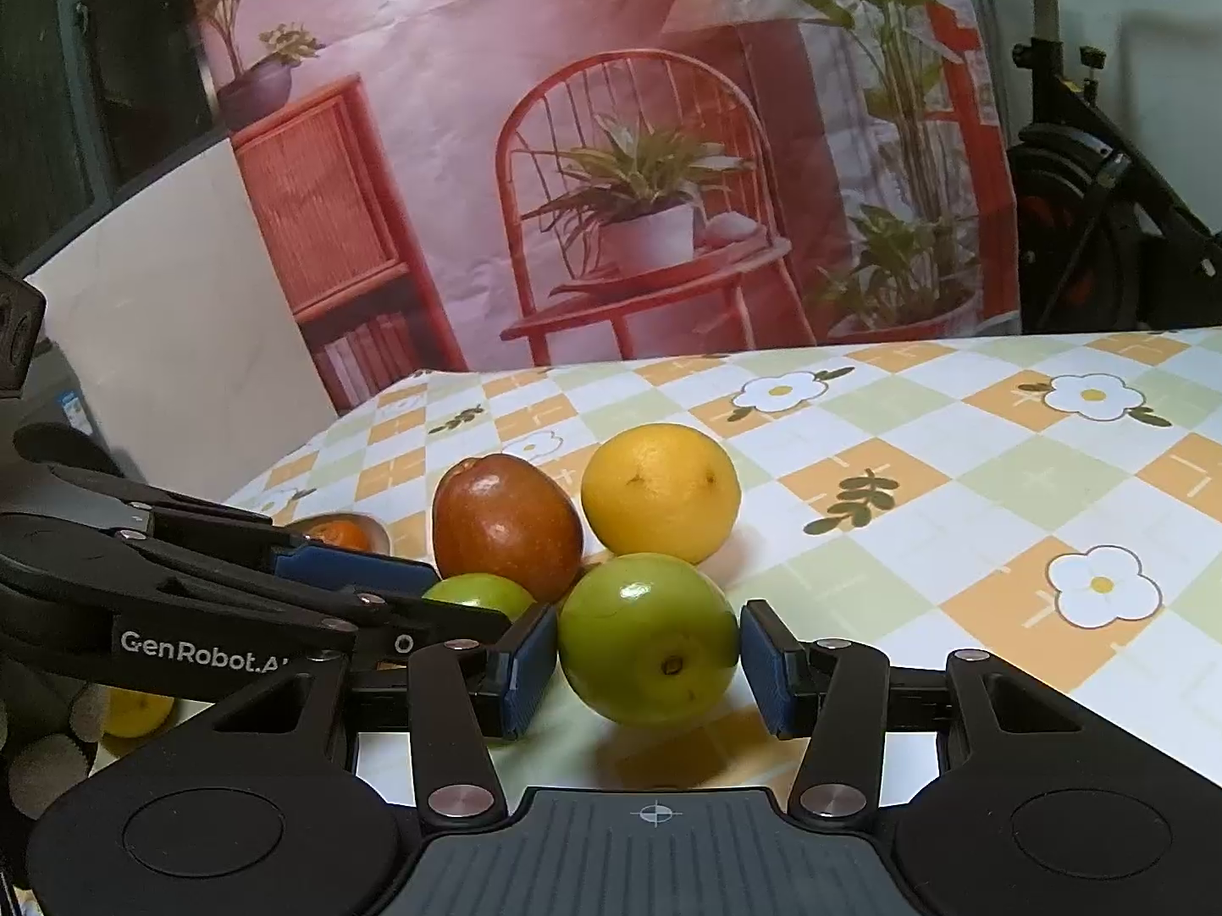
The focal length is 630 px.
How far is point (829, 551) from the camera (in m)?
0.226
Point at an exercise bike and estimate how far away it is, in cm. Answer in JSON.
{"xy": [1117, 251], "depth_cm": 86.2}
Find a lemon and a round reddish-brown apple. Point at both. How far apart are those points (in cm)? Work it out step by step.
Lemon: pixel (660, 488), depth: about 21.3 cm
Round reddish-brown apple: pixel (505, 519), depth: about 22.3 cm
Difference across the image: about 5.6 cm
Depth difference = 22.3 - 21.3 = 1.0 cm
Total distance = sqrt(difference across the image^2 + depth difference^2) = sqrt(5.6^2 + 1.0^2) = 5.7 cm
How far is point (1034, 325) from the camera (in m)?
1.129
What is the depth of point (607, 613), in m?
0.138
